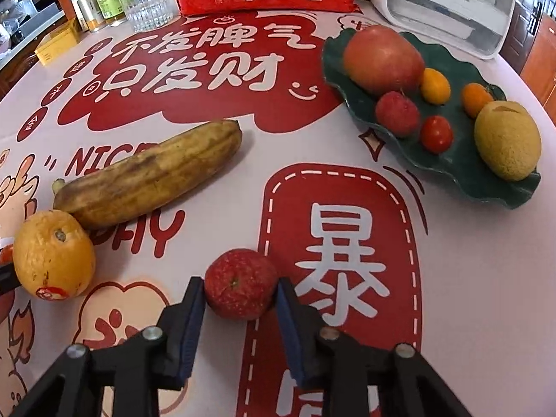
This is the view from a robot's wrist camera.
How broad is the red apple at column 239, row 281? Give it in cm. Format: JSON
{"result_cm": 3.1}
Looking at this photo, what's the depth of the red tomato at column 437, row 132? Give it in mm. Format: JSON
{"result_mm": 134}
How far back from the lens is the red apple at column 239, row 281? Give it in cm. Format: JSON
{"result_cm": 10.6}
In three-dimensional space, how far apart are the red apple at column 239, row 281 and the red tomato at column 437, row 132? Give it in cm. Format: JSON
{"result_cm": 16.4}
